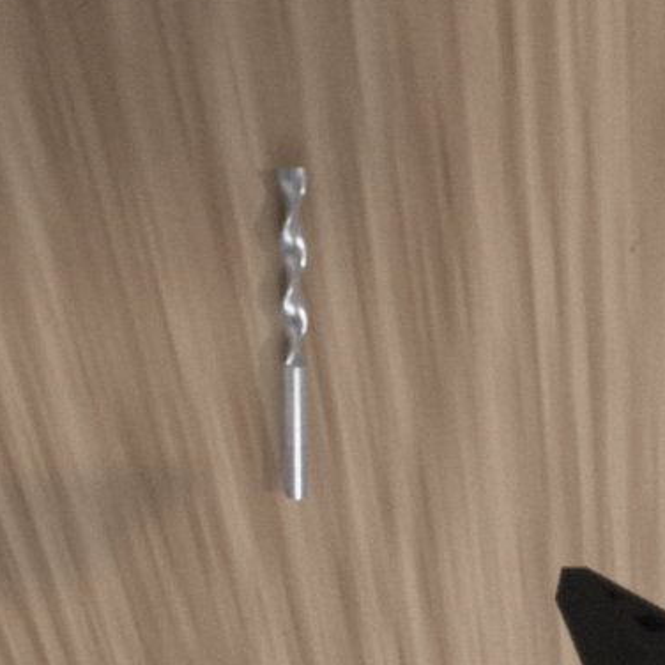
Say the move that gets the fingers lined up with the drill bit seen at 294,333. -> 1.9 centimeters to the right; 1.8 centimeters up
Say the move that gets the fingers lined up with point 626,172. -> 8.5 centimeters to the right; 5.0 centimeters up
Measured only along the gripper's pointing direction, how far away from the fingertips is the drill bit seen at 294,333? -> 5.0 centimeters
